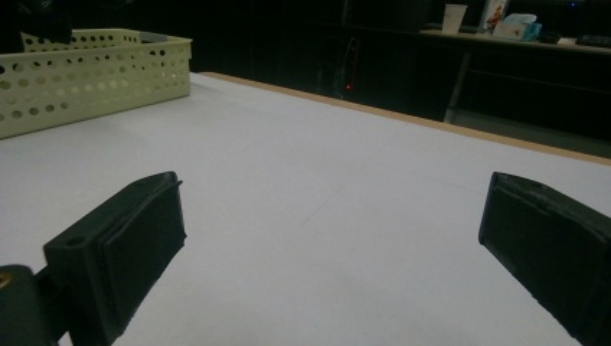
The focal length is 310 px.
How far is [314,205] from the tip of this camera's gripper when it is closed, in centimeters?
14.4

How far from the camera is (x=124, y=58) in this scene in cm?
39.8

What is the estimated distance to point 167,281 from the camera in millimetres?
180

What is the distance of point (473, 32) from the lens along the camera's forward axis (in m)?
1.14

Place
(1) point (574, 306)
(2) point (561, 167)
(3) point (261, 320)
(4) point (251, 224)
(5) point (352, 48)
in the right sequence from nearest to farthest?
(1) point (574, 306) < (3) point (261, 320) < (4) point (251, 224) < (2) point (561, 167) < (5) point (352, 48)

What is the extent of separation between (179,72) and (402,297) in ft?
1.45

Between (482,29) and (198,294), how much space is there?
131.5 cm

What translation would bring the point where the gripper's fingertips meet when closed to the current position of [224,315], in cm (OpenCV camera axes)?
(-5.1, 6.8, 5.1)

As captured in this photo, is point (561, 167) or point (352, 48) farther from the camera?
point (352, 48)

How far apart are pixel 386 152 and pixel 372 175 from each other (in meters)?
0.06

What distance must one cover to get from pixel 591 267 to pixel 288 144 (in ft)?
1.01

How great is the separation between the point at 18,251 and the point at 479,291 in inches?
11.19

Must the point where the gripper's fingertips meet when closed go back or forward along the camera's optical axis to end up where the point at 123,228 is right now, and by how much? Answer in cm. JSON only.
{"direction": "back", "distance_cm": 5.0}

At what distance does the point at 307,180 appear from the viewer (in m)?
0.29

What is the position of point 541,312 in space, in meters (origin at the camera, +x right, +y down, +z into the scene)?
(0.134, 0.079, 0.177)

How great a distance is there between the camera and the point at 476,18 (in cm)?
127.6

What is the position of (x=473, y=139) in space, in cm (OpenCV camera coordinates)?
(21.9, -4.4, 40.6)

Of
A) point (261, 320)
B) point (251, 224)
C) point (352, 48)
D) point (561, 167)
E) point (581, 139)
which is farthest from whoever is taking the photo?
point (352, 48)

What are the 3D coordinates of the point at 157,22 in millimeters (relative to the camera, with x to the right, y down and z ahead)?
(-550, -562, 1163)

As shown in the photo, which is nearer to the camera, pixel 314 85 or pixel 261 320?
pixel 261 320

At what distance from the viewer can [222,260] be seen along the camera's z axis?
0.647ft

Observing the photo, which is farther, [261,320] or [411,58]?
[411,58]

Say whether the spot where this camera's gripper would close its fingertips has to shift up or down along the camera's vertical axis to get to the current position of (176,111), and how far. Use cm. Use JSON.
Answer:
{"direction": "up", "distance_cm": 9.0}

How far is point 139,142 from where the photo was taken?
0.34 m

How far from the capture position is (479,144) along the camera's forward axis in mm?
390

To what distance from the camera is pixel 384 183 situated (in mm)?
291

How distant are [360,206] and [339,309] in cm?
10.1
